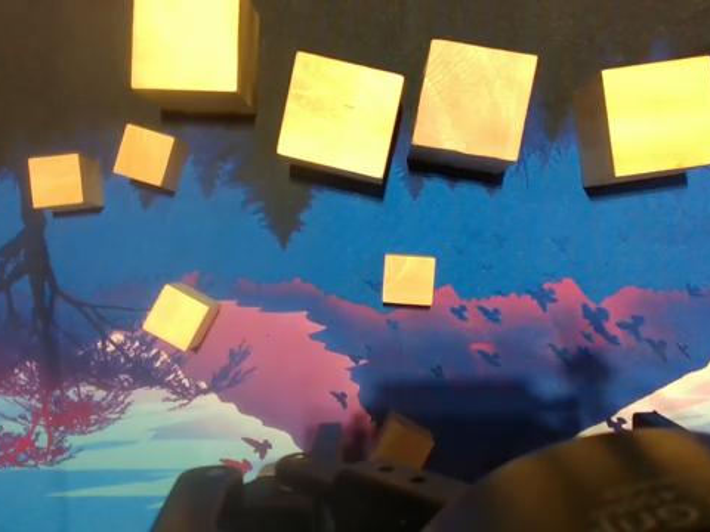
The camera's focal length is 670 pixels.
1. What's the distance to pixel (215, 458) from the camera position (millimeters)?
Estimated at 428 millimeters.
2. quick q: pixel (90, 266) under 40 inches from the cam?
Yep.
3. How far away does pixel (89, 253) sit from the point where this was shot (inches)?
Depth: 16.9 inches.
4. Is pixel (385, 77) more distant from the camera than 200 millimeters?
Yep.
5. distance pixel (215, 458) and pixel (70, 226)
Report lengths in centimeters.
They're about 17.3 centimeters apart.
